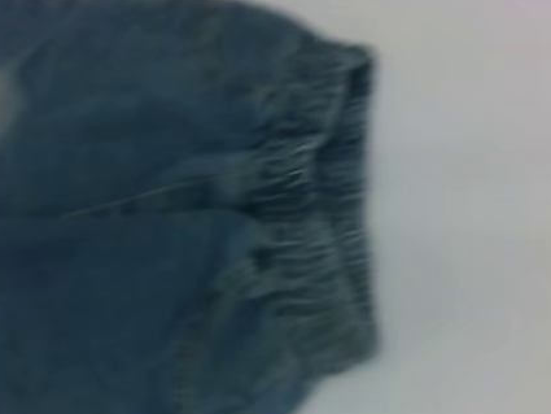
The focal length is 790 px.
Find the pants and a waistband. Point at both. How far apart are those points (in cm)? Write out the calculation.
Pants: pixel (81, 256), depth ≈ 53.6 cm
Waistband: pixel (324, 232), depth ≈ 50.7 cm
Difference across the image ≈ 16.3 cm
Depth difference = 53.6 - 50.7 = 2.9 cm
Distance = sqrt(difference across the image^2 + depth difference^2) = sqrt(16.3^2 + 2.9^2) = 16.6 cm
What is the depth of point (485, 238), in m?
0.495
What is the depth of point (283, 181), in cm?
52.0
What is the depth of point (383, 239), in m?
0.509
